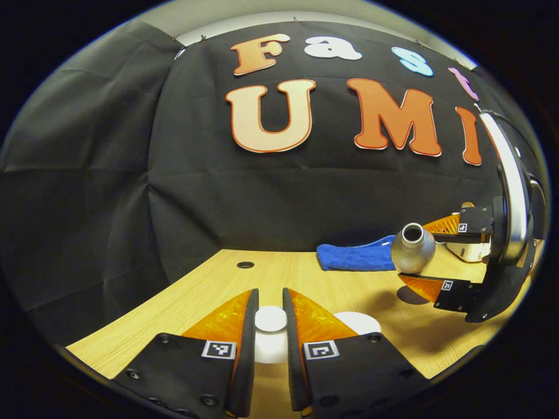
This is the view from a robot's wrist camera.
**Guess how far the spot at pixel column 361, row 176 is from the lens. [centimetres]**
around 56.5 centimetres

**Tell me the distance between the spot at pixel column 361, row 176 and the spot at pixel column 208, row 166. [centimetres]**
around 52.7 centimetres

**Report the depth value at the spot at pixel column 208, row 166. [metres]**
around 0.612 metres

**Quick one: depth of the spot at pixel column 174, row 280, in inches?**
around 26.1 inches

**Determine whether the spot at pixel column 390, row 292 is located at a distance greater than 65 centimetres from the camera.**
no

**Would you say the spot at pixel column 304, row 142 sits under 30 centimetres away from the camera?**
no

